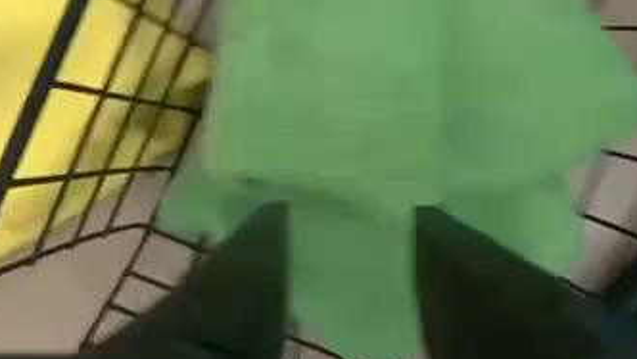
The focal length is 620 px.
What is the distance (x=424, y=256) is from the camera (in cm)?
9.8

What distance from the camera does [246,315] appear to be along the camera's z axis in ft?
0.22

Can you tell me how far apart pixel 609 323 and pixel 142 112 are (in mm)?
197

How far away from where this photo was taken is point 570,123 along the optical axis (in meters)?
0.19

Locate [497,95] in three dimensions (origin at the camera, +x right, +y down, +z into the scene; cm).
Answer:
(5.3, -2.5, 18.6)

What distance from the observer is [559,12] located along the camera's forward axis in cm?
19.4

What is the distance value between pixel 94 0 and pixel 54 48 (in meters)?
0.09

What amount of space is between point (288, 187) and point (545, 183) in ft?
0.29

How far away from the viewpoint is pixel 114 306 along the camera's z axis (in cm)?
27.1

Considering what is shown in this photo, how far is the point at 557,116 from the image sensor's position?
0.622 ft

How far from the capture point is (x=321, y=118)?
0.466 ft

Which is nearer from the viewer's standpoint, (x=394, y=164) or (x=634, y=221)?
(x=394, y=164)

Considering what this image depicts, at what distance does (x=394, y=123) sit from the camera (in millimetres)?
146

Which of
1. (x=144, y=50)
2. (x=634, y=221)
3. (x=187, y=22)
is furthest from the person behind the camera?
(x=634, y=221)

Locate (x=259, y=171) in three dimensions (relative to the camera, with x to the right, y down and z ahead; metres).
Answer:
(-0.013, -0.002, 0.140)

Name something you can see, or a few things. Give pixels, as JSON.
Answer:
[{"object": "basket", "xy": [94, 85]}]

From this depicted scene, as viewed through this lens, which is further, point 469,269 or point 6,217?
point 6,217

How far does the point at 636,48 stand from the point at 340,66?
0.21 m
